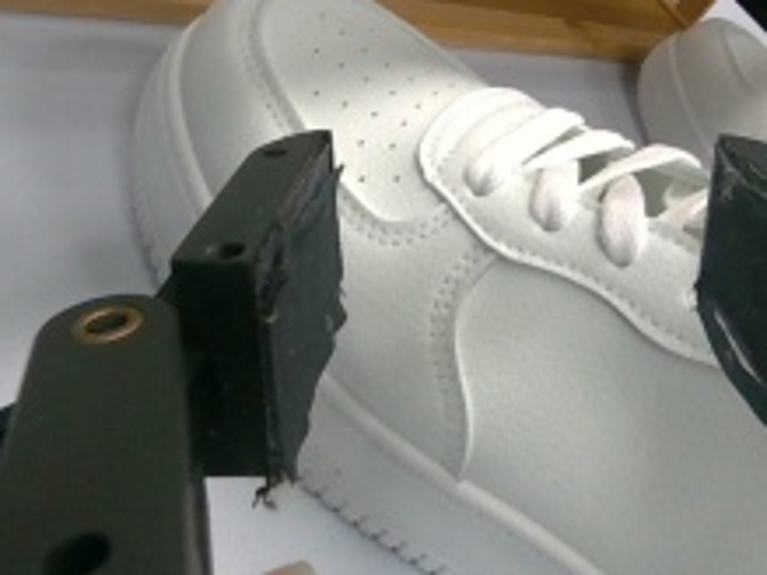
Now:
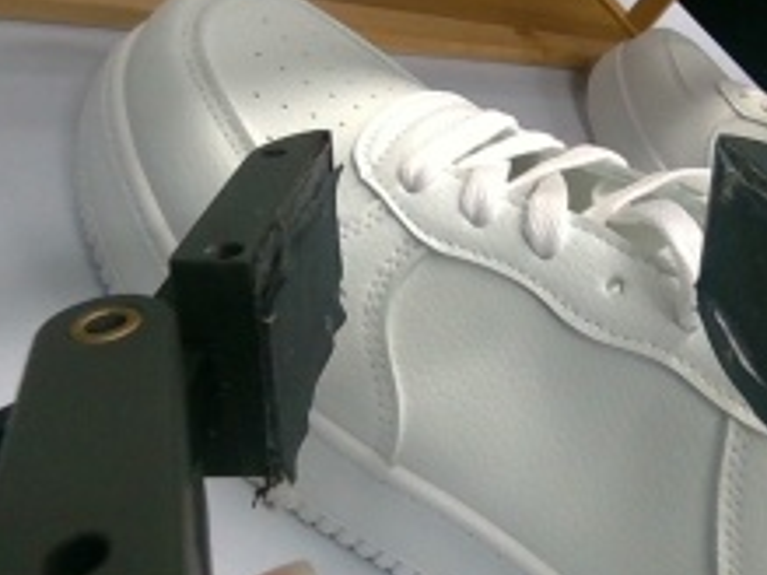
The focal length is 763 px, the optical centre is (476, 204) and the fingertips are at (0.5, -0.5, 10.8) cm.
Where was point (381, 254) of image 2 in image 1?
[448, 261]
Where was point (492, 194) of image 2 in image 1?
[564, 198]
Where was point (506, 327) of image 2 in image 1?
[580, 339]
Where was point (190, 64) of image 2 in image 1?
[248, 61]
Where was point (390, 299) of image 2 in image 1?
[458, 308]
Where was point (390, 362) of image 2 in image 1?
[458, 374]
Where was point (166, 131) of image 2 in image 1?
[223, 130]
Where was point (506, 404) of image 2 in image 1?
[578, 419]
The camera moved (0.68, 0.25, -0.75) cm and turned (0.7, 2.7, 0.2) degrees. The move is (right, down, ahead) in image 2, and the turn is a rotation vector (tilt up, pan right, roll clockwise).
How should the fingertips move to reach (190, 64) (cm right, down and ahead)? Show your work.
In image 1: (248, 61)
Lens distortion: small
With the camera's turn undone = (248, 61) rotated by (-0.7, -2.7, -0.2) degrees = (208, 69)
Shift in x = 208 - 190 = 18 px
Pixels from centre = 208 - 476 = -268 px
Depth = (focal length × move right - pixels from centre × move ahead) / shift = (763 × 0.68 - (-268) × (-0.75)) / 18 = (518.84 - 201) / 18 = 317.84 / 18 = 17.7 cm
Right of the camera = (x - centre x) × depth / focal length = (190 - 476) × 17.7 / 763 = -6.6 cm
Down from the camera = (y - centre y) × depth / focal length = (64 - 204) × 17.7 / 763 = -3.2 cm
Offset = (right, down, depth) - fingertips = (-6.6, -3.2, 17.7) - (0.5, -0.5, 10.8) = (-7.1, -2.7, 6.9) cm
Between the fingers? no
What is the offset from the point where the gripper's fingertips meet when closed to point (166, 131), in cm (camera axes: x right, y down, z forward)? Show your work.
In image 1: (223, 130)
Lens distortion: small, but there's too little parallax to triangulate reliably
Depth by eye ≈ 18.0 cm
Right of the camera = (x - centre x) × depth / focal length = (166 - 476) × 18.0 / 763 = -7.3 cm
Down from the camera = (y - centre y) × depth / focal length = (131 - 204) × 18.0 / 763 = -1.7 cm
Offset = (right, down, depth) - fingertips = (-7.3, -1.7, 18.0) - (0.5, -0.5, 10.8) = (-7.8, -1.2, 7.2) cm
Between the fingers? no
